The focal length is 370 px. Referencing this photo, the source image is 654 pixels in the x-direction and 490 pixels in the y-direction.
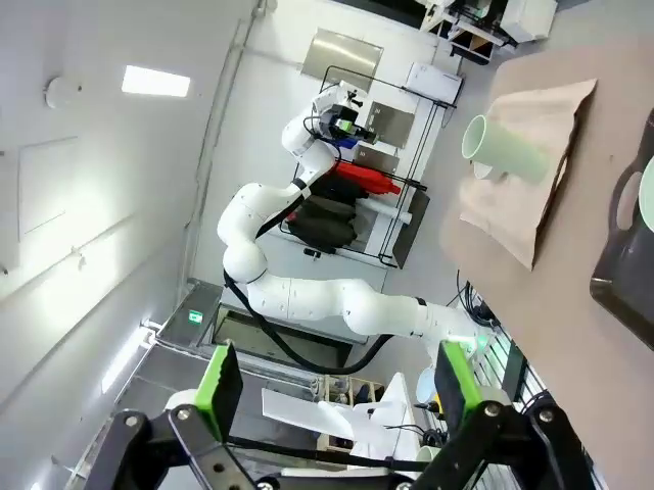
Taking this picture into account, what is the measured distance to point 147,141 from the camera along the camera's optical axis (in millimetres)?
2430

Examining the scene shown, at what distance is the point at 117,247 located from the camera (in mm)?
2425

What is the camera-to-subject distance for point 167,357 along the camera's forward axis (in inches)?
139.03

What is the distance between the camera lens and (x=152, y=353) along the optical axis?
3481 millimetres

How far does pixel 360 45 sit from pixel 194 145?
2.10 meters

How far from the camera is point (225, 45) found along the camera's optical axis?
3.14m

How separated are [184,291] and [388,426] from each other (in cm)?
401.1

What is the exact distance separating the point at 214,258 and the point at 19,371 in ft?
9.99

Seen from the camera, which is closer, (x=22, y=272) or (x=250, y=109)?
(x=22, y=272)

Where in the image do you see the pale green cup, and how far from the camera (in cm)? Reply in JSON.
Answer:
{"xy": [501, 149], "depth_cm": 58.5}

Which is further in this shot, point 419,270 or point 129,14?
point 419,270

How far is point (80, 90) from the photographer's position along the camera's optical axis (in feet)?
4.77

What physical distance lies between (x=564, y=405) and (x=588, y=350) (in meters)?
0.09

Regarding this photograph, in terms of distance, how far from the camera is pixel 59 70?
4.041 feet

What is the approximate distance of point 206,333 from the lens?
416.4 cm

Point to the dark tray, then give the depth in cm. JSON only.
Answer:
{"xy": [623, 276], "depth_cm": 37.8}

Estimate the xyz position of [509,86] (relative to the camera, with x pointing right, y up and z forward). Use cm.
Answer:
(47.6, 45.0, 84.4)

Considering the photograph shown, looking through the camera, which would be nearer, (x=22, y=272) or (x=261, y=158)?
(x=22, y=272)

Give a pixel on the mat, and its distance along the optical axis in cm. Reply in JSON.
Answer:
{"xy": [526, 195], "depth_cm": 65.6}

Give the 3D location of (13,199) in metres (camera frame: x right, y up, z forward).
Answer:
(-1.430, 0.245, 1.211)
